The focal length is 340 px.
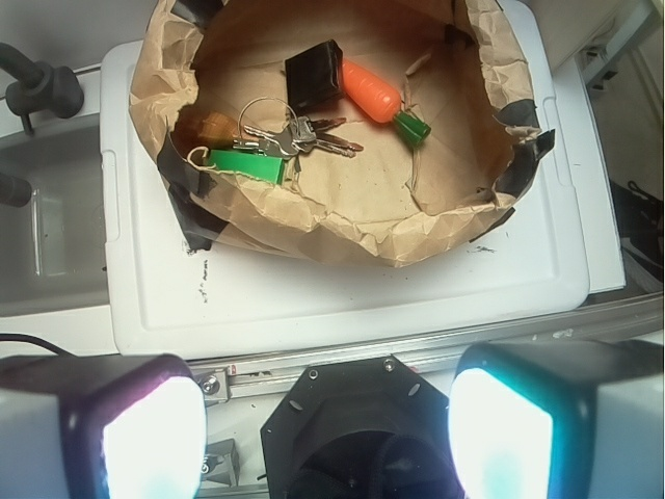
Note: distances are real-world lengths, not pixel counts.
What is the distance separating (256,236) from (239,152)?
119 mm

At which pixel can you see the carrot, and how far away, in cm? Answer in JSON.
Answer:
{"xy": [371, 89], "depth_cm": 27.9}

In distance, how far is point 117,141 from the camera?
306mm

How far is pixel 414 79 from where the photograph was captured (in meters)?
0.30

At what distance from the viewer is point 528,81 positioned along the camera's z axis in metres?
0.19

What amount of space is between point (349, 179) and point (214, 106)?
0.449 ft

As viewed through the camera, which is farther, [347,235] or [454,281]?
[454,281]

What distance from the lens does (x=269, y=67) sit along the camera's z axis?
0.30 meters

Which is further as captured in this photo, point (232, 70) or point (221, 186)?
point (232, 70)

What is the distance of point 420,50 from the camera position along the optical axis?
30.0 centimetres

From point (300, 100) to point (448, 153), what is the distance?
5.30 inches

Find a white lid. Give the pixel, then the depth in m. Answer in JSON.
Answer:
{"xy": [343, 291], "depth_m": 0.287}

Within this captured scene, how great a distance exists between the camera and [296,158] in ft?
0.97

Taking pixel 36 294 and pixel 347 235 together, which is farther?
pixel 36 294

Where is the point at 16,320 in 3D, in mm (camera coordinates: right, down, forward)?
(-282, 62, 298)

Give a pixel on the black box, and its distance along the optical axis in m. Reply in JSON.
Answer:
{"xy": [315, 72], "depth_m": 0.275}

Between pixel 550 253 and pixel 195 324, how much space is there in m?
0.31

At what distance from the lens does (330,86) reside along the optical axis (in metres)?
0.27

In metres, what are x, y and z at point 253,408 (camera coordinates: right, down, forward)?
(-0.052, 0.127, 0.281)

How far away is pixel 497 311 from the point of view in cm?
28.2
